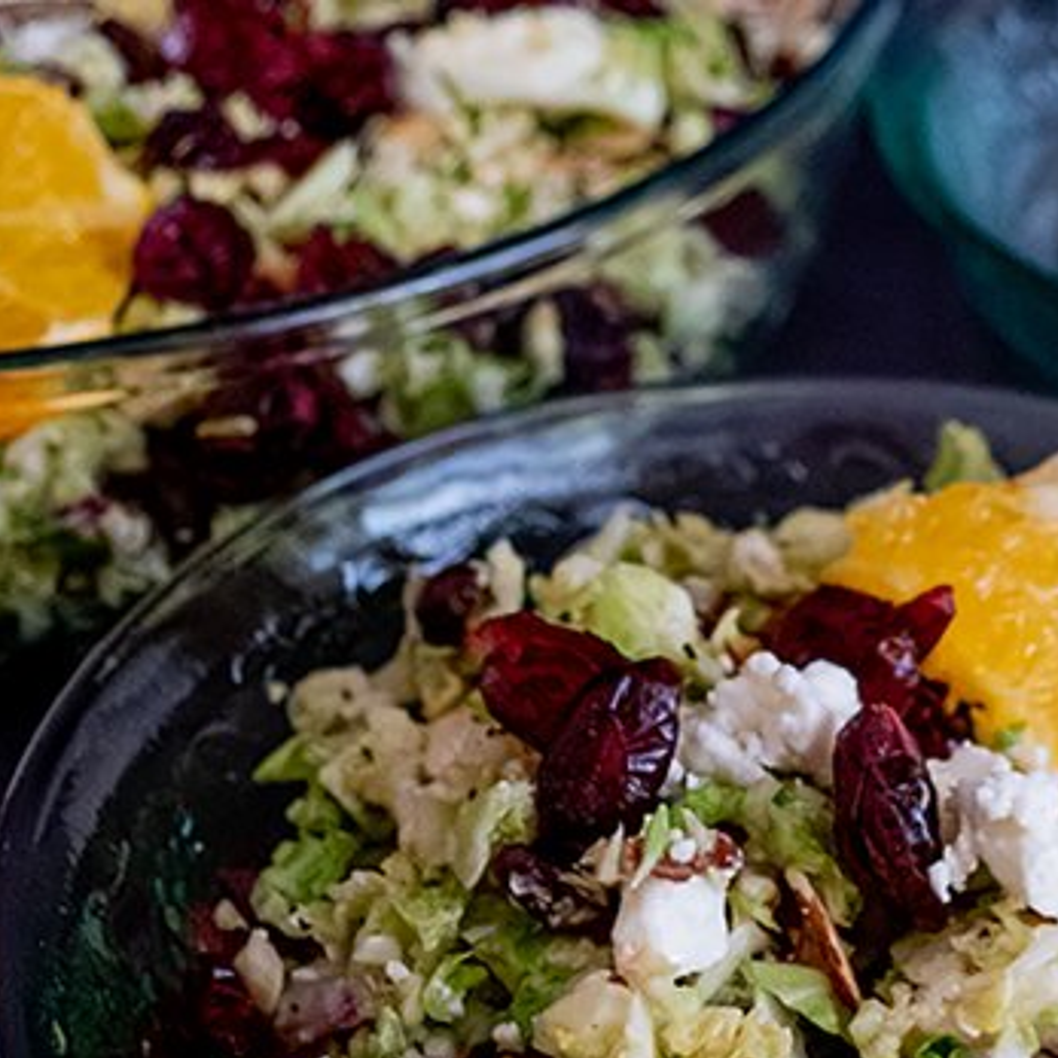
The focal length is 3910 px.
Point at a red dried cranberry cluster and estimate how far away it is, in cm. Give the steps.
Location: (580, 721)
Endpoints: (510, 614), (644, 815)
Apparent size = sqrt((644 - 510)^2 + (815 - 614)^2) = 242 px
True size ≈ 2.6 cm
Distance = focal length * true size / apparent size = 3910 * 2.6 / 242 = 42.0 cm
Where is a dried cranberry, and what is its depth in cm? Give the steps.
Location: (885, 812)
Endpoints: (864, 705), (916, 922)
Apparent size = sqrt((916 - 864)^2 + (922 - 705)^2) = 223 px
True size ≈ 2.3 cm
Distance = focal length * true size / apparent size = 3910 * 2.3 / 223 = 40.3 cm
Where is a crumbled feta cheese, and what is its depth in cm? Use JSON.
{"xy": [1029, 843], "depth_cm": 40.5}
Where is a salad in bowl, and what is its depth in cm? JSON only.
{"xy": [843, 1004], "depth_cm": 40.5}
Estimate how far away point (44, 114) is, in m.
0.51
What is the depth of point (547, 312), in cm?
51.1
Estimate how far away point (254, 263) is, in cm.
51.8
